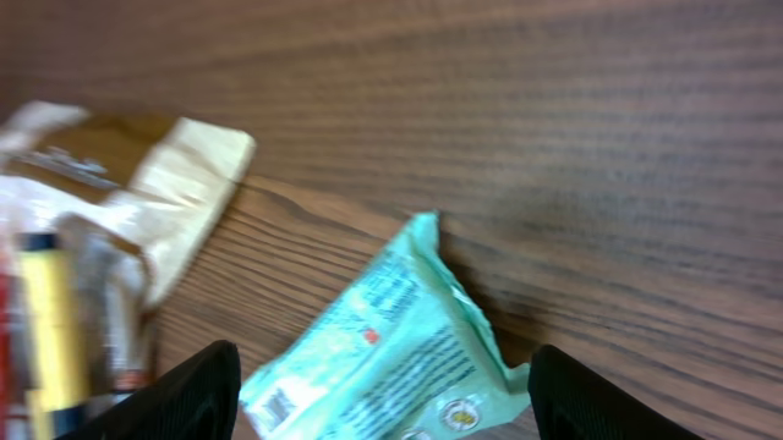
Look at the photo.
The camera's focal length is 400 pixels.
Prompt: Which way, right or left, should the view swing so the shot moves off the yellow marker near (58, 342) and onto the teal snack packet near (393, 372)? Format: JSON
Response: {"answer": "right"}

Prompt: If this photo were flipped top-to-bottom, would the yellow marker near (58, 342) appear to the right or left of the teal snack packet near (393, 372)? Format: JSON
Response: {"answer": "left"}

